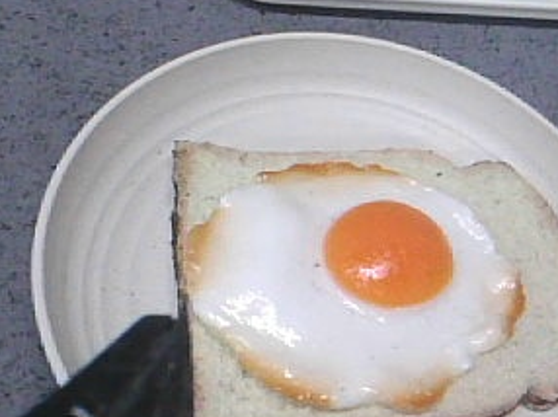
Q1. Could you estimate how far the fried egg seen at (385, 254) is from the camera?
Options: 86.4 cm | 30.0 cm | 50.9 cm
A1. 30.0 cm

Q2. Please tell me the depth of the surface at (118, 143) as seen from the camera.
Options: 15.8 cm | 32.7 cm
A2. 32.7 cm

Q3. Depth of the round white plate seen at (116, 172) from the viewer?
Options: 64.1 cm | 32.7 cm | 16.7 cm | 125.6 cm
A3. 32.7 cm

Q4. How far away does the surface at (533, 365) sit from the point where this was shot?
Options: 20.7 cm | 9.9 cm | 14.3 cm | 29.8 cm
A4. 29.8 cm

Q5. what depth is the surface at (531, 269) at
Options: 17.8 cm | 31.5 cm
A5. 31.5 cm

Q6. How much larger is the depth of the surface at (434, 84) than that of the surface at (416, 345)?
Options: 13.7 cm | 7.2 cm
A6. 7.2 cm

